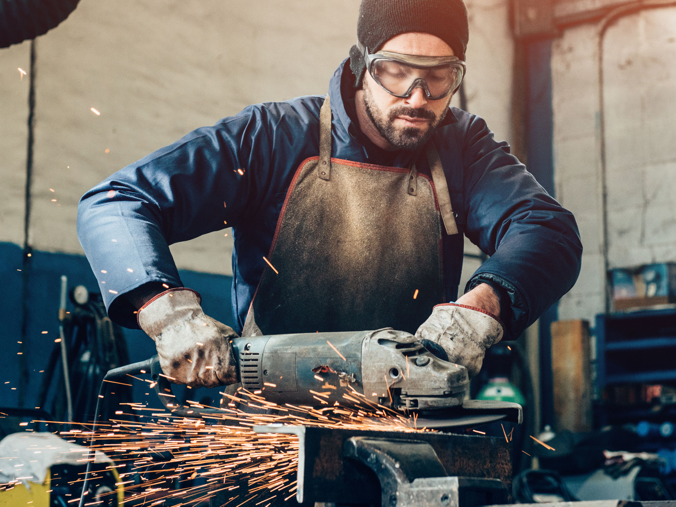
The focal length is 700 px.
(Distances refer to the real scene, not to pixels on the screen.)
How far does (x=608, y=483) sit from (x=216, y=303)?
7.79ft

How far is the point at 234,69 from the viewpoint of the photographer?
13.9ft

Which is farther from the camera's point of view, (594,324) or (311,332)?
(594,324)

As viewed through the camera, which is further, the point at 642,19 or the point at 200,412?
the point at 642,19

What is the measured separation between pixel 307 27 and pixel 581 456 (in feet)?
10.5

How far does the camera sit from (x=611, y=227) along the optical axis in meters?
5.79

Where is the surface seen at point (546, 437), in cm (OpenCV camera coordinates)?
(135, 119, 451)

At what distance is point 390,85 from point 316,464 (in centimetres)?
112

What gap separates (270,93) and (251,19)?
1.53 feet

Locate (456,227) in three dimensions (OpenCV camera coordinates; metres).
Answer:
(0.34, -0.08, 2.02)

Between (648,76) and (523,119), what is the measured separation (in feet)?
3.52

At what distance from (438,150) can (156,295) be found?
0.95 m

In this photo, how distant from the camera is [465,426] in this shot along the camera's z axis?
1394mm

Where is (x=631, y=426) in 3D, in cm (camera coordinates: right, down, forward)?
(197, 117, 468)

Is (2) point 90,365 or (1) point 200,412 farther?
(2) point 90,365

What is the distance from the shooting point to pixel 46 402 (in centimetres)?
320

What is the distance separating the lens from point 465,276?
5410mm

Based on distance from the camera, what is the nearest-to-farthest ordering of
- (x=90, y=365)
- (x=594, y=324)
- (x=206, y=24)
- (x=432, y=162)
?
(x=432, y=162) < (x=90, y=365) < (x=206, y=24) < (x=594, y=324)

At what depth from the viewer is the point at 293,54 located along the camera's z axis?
179 inches

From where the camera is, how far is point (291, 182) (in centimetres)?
193

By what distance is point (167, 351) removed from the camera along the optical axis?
4.95 feet

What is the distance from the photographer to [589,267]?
19.1 ft

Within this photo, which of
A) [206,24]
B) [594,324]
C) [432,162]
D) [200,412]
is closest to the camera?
[200,412]
